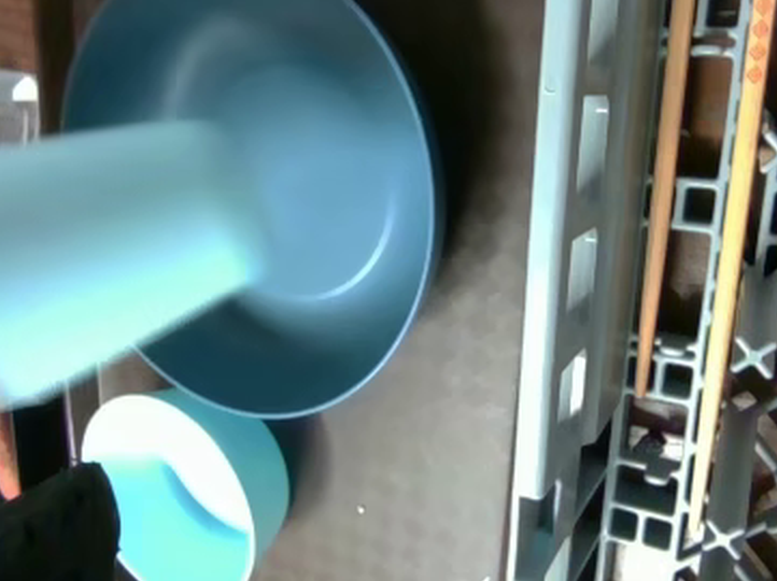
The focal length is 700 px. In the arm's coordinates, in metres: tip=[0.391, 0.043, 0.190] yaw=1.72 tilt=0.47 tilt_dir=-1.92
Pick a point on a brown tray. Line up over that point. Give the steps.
Brown tray: pixel (377, 579)
Going straight down, the gripper lands at: (650, 268)
Gap right in the picture ≈ -0.134 m
Gap up in the picture ≈ -0.189 m
Picture right, in the arm's axes = (cos(yaw), sin(yaw)) = (cos(1.72), sin(1.72)) = (-0.149, 0.989)
Picture up, in the arm's axes = (-sin(yaw), cos(yaw)) = (-0.989, -0.149)
Move = gap right · picture right + gap up · picture up = -0.134 · (-0.149, 0.989) + (-0.189) · (-0.989, -0.149) = (0.207, -0.104) m
New position = tip + move = (0.391, 0.043) + (0.207, -0.104) = (0.598, -0.061) m
Length of the move = √(0.207² + (-0.104)²) = 0.232 m
Already lined up (within 0.02 m)? 0.232 ≥ 0.02, so no
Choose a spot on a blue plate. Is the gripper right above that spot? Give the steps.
Blue plate: pixel (229, 41)
Going straight down, the gripper lands at: (650, 268)
Gap right in the picture ≈ -0.199 m
Gap up in the picture ≈ 0.087 m
Picture right, in the arm's axes = (cos(yaw), sin(yaw)) = (cos(1.72), sin(1.72)) = (-0.149, 0.989)
Picture up, in the arm's axes = (-sin(yaw), cos(yaw)) = (-0.989, -0.149)
Move = gap right · picture right + gap up · picture up = -0.199 · (-0.149, 0.989) + 0.087 · (-0.989, -0.149) = (-0.056, -0.210) m
New position = tip + move = (0.391, 0.043) + (-0.056, -0.210) = (0.335, -0.167) m
Length of the move = √((-0.056)² + (-0.210)²) = 0.217 m
Lined up (within 0.02 m)? 0.217 ≥ 0.02, so no
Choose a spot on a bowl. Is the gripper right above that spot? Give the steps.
Bowl: pixel (190, 485)
Going straight down, the gripper lands at: (650, 268)
Gap right in the picture ≈ -0.262 m
Gap up in the picture ≈ -0.165 m
Picture right, in the arm's axes = (cos(yaw), sin(yaw)) = (cos(1.72), sin(1.72)) = (-0.149, 0.989)
Picture up, in the arm's axes = (-sin(yaw), cos(yaw)) = (-0.989, -0.149)
Move = gap right · picture right + gap up · picture up = -0.262 · (-0.149, 0.989) + (-0.165) · (-0.989, -0.149) = (0.202, -0.235) m
New position = tip + move = (0.391, 0.043) + (0.202, -0.235) = (0.593, -0.192) m
Length of the move = √(0.202² + (-0.235)²) = 0.310 m
Lined up (within 0.02 m)? 0.310 ≥ 0.02, so no
